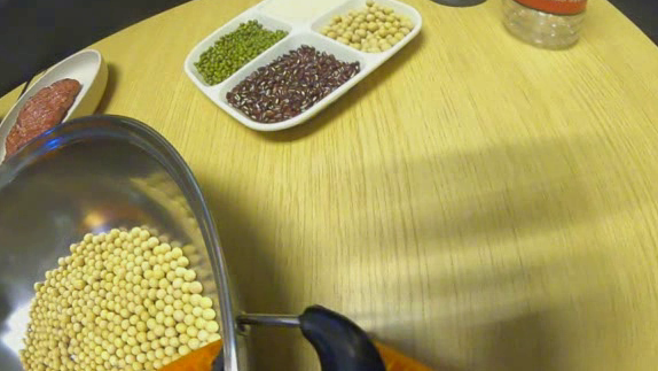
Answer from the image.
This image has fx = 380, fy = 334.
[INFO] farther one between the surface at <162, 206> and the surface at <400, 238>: surface at <162, 206>
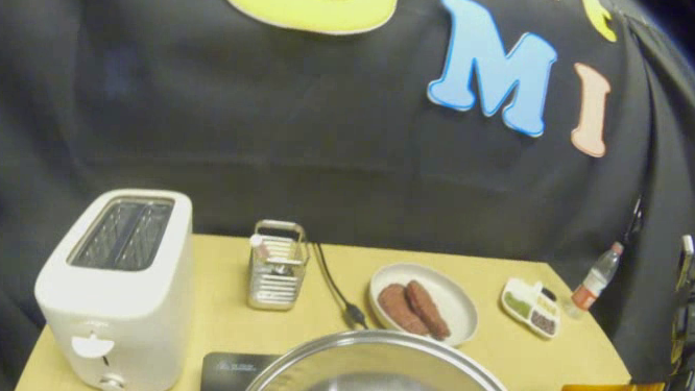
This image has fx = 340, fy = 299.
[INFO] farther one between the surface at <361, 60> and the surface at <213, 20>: surface at <361, 60>
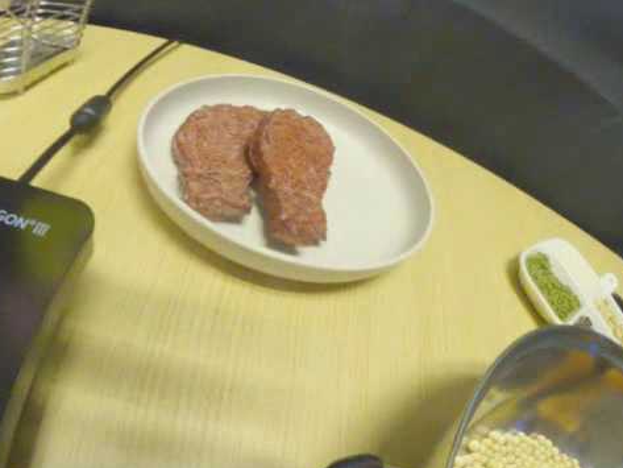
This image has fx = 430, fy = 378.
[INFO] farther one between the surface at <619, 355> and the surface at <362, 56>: surface at <362, 56>
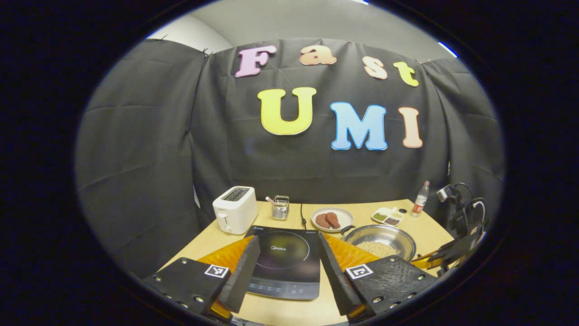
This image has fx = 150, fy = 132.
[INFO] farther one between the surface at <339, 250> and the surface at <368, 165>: surface at <368, 165>
